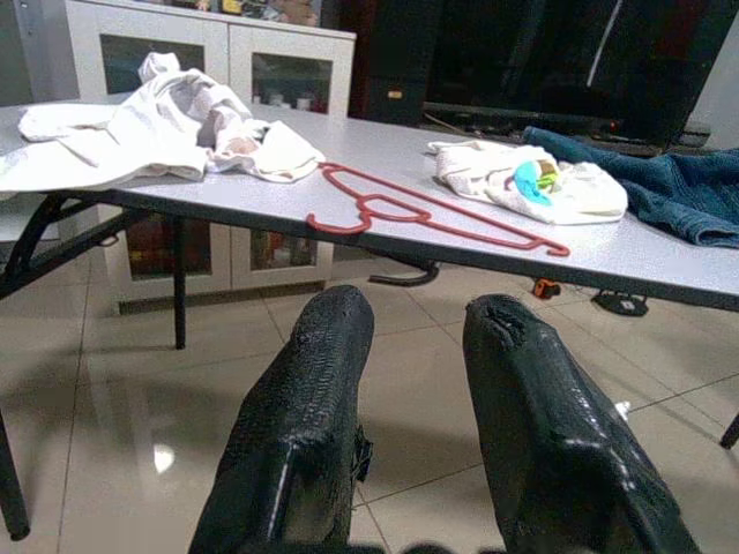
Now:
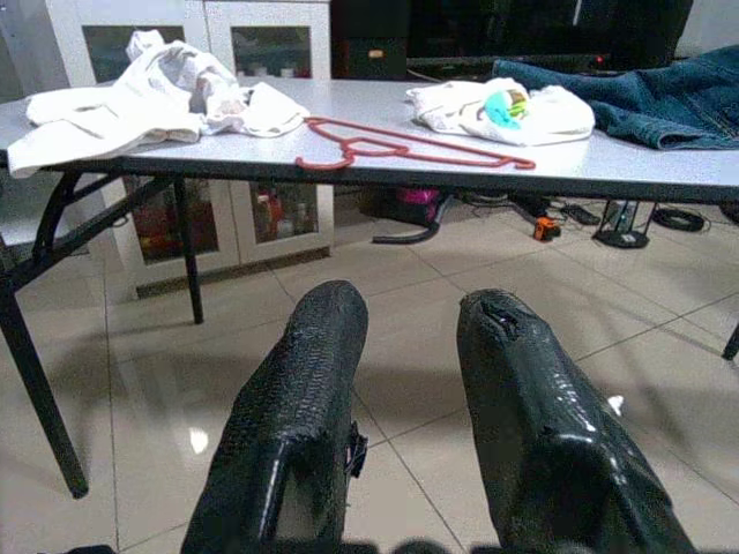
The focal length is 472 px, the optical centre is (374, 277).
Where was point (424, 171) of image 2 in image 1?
[447, 247]
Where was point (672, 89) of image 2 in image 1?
[707, 178]
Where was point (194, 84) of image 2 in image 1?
[206, 115]
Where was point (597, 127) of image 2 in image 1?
[629, 210]
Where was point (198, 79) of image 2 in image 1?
[210, 110]
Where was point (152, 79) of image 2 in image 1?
[161, 105]
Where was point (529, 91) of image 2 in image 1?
[559, 163]
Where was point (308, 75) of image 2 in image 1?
[325, 110]
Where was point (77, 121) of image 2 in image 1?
[71, 144]
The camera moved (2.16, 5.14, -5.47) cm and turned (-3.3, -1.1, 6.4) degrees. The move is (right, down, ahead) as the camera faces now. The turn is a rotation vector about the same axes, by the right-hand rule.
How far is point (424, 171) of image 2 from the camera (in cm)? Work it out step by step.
Same point in image 1: (447, 247)
Lens distortion: small
Without the rotation = (447, 247) rotated by (3.3, 1.1, -6.4) degrees = (451, 211)
Parallax in y = 211 − 171 = 40 px
Pixels from centre = 211 − 277 = -66 px
Depth = (focal length × move down − pixels from centre × move ahead) / parallax = (472 × 5.14 − (-66) × (-5.47)) / 40 = (2426.08 − 361.02) / 40 = 2065.06 / 40 = 51.6 cm
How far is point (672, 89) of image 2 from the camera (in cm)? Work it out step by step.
Same point in image 1: (707, 178)
Lens distortion: small
Without the rotation = (707, 178) rotated by (3.3, 1.1, -6.4) degrees = (711, 109)
Parallax in x = 711 − 672 = 39 px
Pixels from centre = 711 − 374 = 337 px
Depth = (focal length × move right − pixels from centre × move ahead) / parallax = (472 × 2.16 − 337 × (-5.47)) / 39 = (1019.52 − (-1843.39)) / 39 = 2862.91 / 39 = 73.4 cm
